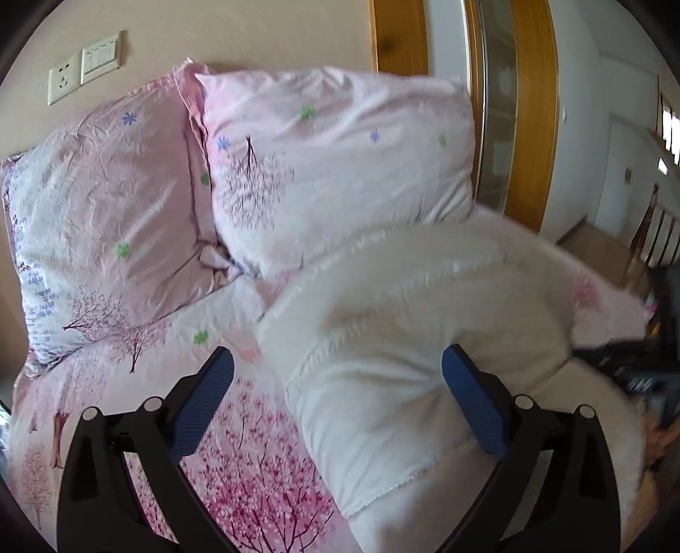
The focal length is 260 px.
Q1. Say whether the point at (255, 429) is located less than 30 centimetres from the camera that shot this.
A1. yes

Q2. what depth is the bed at pixel (238, 460) at
Use centimetres.
A2. 18.1

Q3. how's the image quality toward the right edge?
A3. soft and a bit blurry

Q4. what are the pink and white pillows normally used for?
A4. resting your head on

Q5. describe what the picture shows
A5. A gripper's two fingers with blue pads are over a floral bed where a puffy cream quilted item lies in front of two pillows, with another dark gripper at the right edge.

Q6. Tell me how far it is between the point at (264, 203) and the point at (366, 109). Use centimetres.
A6. 21.2

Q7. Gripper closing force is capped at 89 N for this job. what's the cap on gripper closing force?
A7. 89 N

Q8. Measure the straight-line distance from the bed at pixel (238, 460) to the point at (355, 215). Use centimetres.
A8. 35.5

